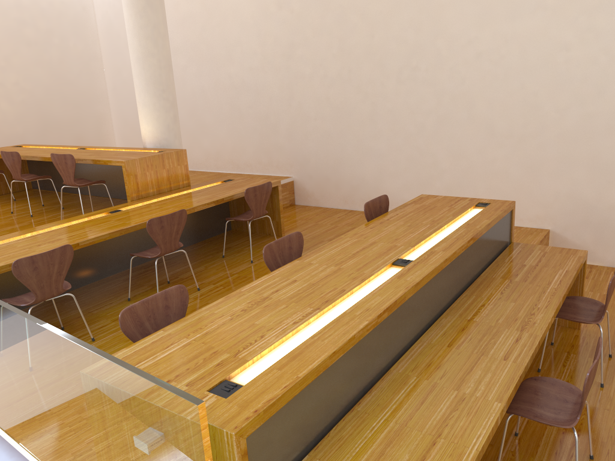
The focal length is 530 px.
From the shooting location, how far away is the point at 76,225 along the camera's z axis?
417 centimetres

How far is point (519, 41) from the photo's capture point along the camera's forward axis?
5.05 m

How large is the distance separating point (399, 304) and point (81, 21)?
7.82 m

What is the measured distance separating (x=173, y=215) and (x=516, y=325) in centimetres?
251

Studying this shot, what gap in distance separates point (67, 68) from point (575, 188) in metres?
7.22

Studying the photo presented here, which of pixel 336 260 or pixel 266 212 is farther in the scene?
pixel 266 212

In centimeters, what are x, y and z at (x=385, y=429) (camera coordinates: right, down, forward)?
(30, 76, 204)

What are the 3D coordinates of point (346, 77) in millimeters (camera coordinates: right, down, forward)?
(456, -1772, 6176)

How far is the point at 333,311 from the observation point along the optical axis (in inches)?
94.8

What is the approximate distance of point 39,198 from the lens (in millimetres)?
6637

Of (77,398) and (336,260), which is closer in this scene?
(77,398)

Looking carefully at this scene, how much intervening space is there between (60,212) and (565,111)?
5229 millimetres

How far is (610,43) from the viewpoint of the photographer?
4640 millimetres

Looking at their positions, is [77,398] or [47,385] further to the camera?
[47,385]

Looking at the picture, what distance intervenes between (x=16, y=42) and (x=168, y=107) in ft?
11.1

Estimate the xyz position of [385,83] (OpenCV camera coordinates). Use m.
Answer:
(0.87, -1.63, 5.93)

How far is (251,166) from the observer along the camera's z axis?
24.1ft

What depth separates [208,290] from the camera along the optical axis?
432 cm

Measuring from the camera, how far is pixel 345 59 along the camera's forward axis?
6.12 m

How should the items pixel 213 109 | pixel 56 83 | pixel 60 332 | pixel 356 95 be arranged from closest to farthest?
pixel 60 332
pixel 356 95
pixel 213 109
pixel 56 83

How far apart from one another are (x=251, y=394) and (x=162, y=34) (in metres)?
4.80

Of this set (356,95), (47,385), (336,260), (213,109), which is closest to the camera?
(47,385)

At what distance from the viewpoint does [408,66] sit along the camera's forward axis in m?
5.72
